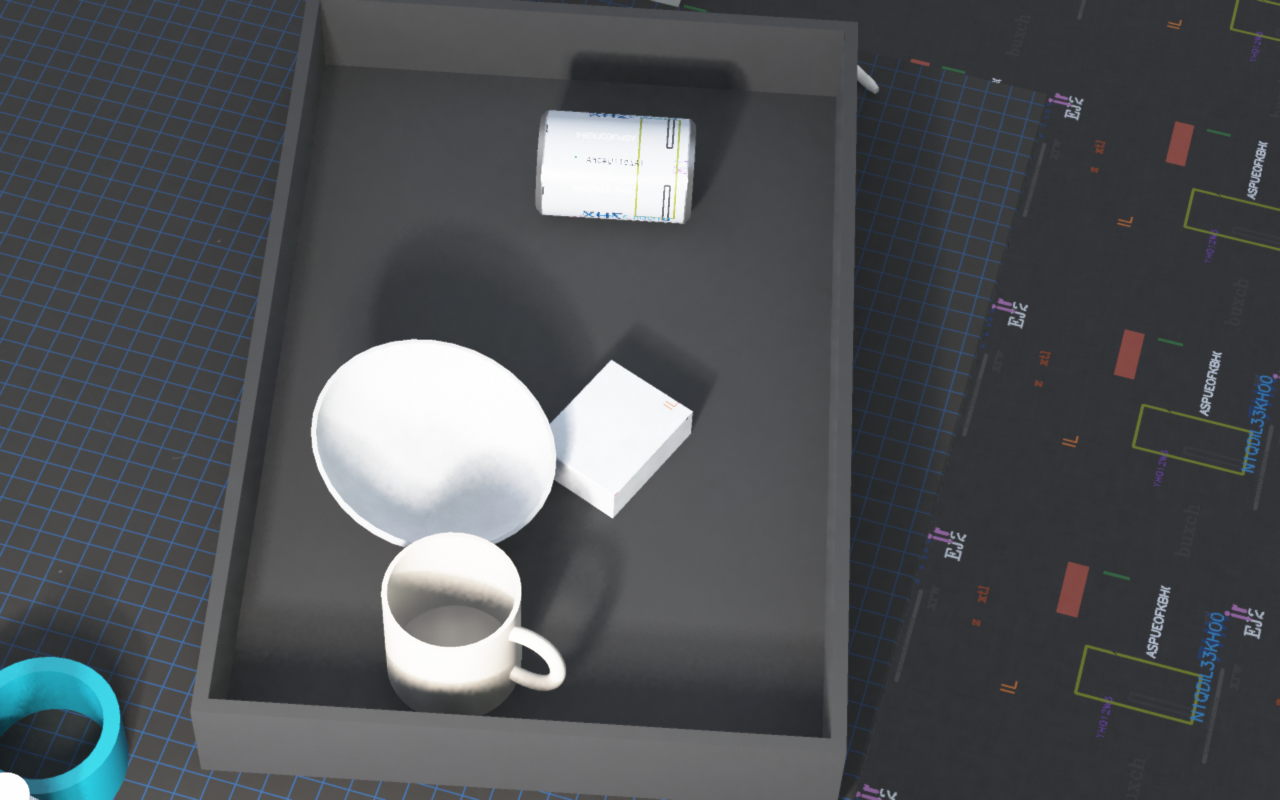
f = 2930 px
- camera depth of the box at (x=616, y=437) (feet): 6
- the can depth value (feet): 7
